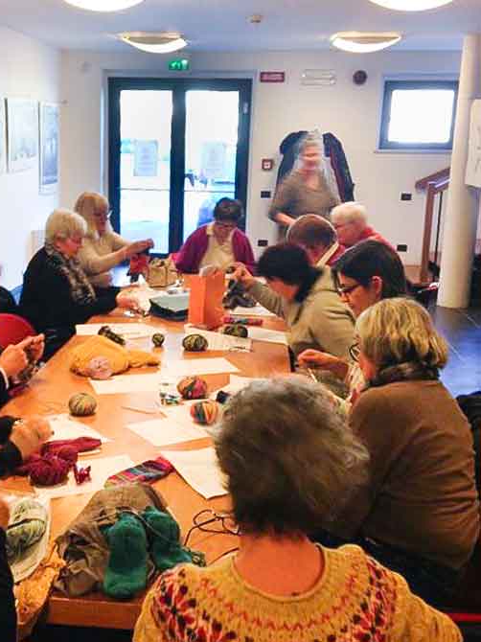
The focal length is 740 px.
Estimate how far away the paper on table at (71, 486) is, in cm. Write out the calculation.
Endpoints: (48, 499), (120, 454)
Actual size ≈ 22.8 cm
Size in pixels = √((120 - 48)² + (499 - 454)²) = 85 px
Distance = focal length × actual size / size in pixels = 740 × 22.8 / 85 = 198.5 cm
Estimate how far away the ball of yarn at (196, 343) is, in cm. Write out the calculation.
Endpoints: (181, 343), (208, 343)
Actual size ≈ 11.8 cm
Size in pixels = 208 - 181 = 27 px
Distance = focal length × actual size / size in pixels = 740 × 11.8 / 27 = 323.4 cm
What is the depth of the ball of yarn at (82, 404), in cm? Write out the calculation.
Endpoints: (68, 404), (97, 404)
Actual size ≈ 9.7 cm
Size in pixels = 97 - 68 = 29 px
Distance = focal length × actual size / size in pixels = 740 × 9.7 / 29 = 247.5 cm
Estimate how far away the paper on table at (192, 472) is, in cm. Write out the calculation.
Endpoints: (161, 452), (226, 493)
Actual size ≈ 21.5 cm
Size in pixels = √((226 - 161)² + (493 - 452)²) = 77 px
Distance = focal length × actual size / size in pixels = 740 × 21.5 / 77 = 206.6 cm
